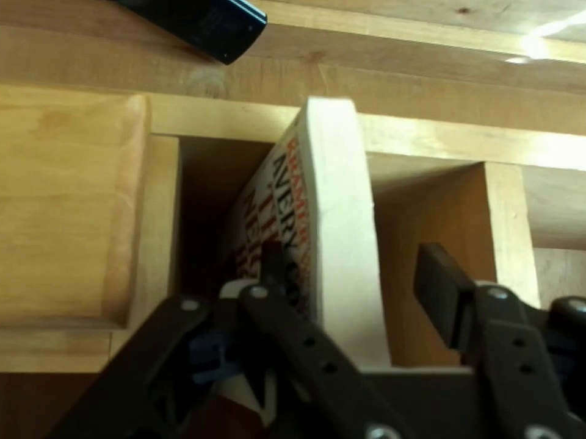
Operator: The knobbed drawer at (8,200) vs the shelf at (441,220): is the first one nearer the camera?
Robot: Yep
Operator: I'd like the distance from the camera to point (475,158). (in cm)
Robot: The camera is separated from point (475,158) by 20cm.
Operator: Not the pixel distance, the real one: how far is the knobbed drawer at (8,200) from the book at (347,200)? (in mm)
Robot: The actual distance between the knobbed drawer at (8,200) and the book at (347,200) is close to 104mm.
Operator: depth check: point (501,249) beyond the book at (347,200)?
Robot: Yep
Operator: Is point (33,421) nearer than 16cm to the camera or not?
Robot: Nope
